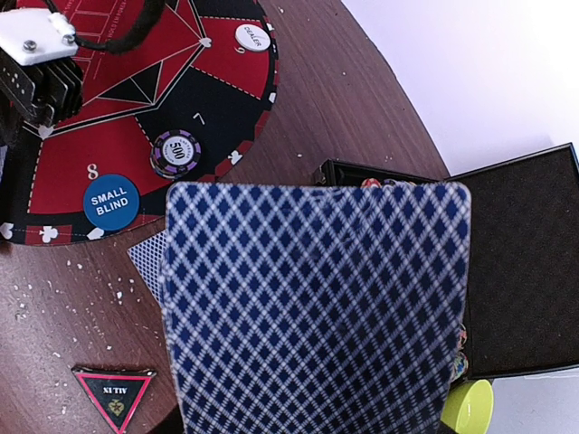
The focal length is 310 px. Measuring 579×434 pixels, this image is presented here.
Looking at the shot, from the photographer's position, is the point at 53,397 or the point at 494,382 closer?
the point at 53,397

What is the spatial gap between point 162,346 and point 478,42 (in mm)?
570

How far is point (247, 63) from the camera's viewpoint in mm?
332

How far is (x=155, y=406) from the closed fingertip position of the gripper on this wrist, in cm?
18.8

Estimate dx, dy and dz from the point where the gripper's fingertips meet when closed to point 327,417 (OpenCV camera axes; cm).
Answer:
(0.6, -0.9, -3.4)

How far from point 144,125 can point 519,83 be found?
50.8 centimetres

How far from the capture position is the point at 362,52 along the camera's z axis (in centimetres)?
46.2

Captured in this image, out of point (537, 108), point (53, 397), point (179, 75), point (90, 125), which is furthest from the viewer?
point (537, 108)

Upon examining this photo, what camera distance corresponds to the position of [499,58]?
1.173 ft

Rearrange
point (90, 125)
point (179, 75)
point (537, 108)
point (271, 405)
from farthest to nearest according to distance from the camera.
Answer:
point (537, 108) → point (179, 75) → point (90, 125) → point (271, 405)

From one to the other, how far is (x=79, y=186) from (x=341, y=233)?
24.5 centimetres

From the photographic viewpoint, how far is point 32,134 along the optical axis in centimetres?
19.6

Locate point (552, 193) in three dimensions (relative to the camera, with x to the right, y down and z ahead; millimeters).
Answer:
(343, -28, 306)

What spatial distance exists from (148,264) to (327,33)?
0.426 m

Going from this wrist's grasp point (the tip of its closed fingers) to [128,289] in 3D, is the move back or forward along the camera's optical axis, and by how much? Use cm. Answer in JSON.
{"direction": "forward", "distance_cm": 12.5}

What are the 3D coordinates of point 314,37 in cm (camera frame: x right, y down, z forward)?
(3.1, -26.7, 41.1)

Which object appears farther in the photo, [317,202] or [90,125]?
[90,125]

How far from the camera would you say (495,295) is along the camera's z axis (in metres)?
0.348

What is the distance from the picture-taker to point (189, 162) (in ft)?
0.800

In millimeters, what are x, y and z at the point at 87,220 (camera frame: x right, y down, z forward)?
(-168, 5, 211)

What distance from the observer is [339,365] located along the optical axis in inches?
2.26

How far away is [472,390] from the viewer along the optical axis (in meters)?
0.336

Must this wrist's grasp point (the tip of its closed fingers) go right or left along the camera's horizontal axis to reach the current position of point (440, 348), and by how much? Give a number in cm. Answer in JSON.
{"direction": "right", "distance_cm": 2.6}

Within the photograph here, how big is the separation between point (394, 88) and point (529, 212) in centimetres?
30.0

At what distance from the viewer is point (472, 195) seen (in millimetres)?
384

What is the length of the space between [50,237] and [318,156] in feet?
0.941

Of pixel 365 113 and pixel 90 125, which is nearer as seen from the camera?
pixel 90 125
